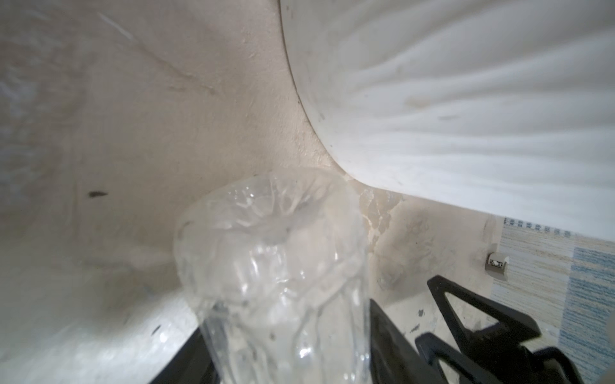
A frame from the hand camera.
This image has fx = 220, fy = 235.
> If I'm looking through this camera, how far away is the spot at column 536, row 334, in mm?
176 millimeters
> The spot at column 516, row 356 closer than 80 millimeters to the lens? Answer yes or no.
no
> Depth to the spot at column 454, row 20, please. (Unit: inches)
2.3 inches
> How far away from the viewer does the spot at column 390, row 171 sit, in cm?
11.4 centimeters
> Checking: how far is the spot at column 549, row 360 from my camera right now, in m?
0.173 meters
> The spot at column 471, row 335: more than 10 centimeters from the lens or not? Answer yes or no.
yes
